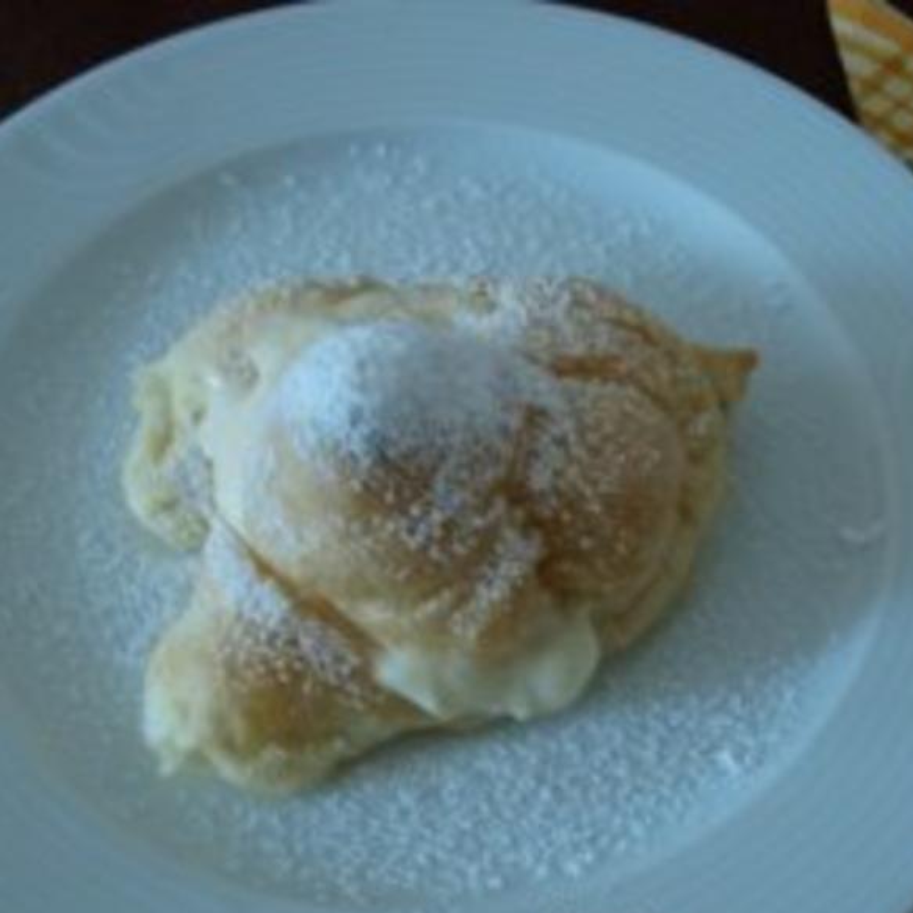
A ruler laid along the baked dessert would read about 0.107 m.
